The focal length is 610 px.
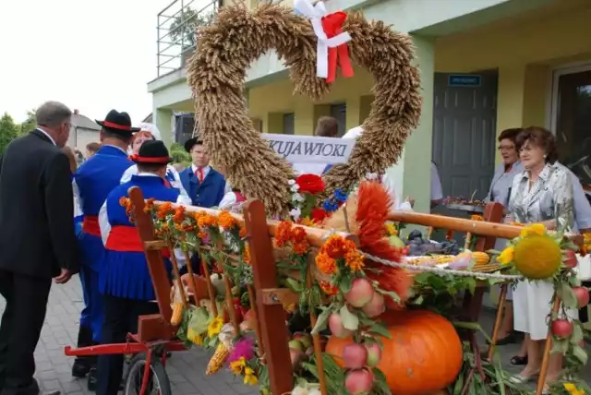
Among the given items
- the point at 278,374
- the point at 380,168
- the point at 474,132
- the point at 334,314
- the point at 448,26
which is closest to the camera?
the point at 334,314

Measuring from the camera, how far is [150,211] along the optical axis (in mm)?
3174

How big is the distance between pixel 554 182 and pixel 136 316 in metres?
2.93

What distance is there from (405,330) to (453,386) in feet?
1.17

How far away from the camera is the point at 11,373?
3.91 metres

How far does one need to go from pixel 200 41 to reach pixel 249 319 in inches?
45.7

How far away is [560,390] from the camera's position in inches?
86.7

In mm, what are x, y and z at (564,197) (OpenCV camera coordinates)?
(1826, -3, 4148)

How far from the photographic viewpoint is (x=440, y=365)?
2143mm

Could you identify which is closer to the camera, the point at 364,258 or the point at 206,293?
the point at 364,258

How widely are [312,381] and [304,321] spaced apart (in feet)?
1.05

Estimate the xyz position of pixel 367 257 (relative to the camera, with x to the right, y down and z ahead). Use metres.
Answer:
(0.22, 0.18, 1.84)

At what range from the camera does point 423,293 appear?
7.48 ft

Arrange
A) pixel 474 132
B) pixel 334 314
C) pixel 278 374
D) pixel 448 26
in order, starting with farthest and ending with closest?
pixel 474 132 > pixel 448 26 > pixel 278 374 > pixel 334 314

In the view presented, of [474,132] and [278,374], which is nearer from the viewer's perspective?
[278,374]

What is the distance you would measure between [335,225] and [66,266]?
2.41 meters

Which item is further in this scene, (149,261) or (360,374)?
(149,261)

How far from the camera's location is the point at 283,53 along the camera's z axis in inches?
105

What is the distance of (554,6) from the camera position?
5727 mm

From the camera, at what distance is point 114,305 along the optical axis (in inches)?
147

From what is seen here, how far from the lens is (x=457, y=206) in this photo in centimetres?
647

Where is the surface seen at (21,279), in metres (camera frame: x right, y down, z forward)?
(-1.76, 0.52, 3.93)

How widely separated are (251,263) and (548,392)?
1197 mm
